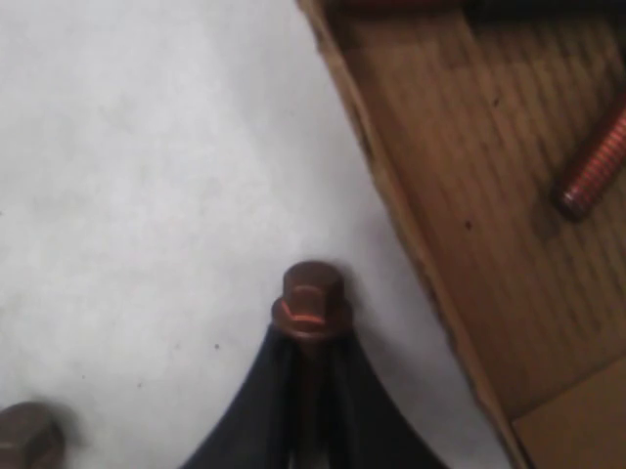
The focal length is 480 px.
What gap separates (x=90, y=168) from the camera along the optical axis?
0.395 ft

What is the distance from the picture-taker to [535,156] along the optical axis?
116 millimetres

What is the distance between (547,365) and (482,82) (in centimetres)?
7.3

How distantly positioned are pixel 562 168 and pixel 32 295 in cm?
13.5

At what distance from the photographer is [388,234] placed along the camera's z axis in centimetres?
12.3

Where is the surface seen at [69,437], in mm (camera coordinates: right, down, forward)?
(-68, 61, 135)

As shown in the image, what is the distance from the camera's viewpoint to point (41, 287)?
0.416 feet

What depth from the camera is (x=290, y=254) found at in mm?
124

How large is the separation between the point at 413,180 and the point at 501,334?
0.046 metres

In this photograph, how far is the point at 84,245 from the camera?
125 mm

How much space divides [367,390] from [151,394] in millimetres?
69

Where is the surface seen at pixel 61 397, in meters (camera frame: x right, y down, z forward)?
(-0.069, 0.049, 0.133)

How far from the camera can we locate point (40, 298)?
0.127 meters

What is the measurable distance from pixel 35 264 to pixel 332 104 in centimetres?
8.5

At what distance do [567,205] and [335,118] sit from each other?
0.180ft

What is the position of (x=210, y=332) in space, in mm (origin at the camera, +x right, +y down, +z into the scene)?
(-28, 31, 129)

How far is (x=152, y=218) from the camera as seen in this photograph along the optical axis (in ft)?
0.403

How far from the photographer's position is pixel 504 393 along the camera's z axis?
12.8cm
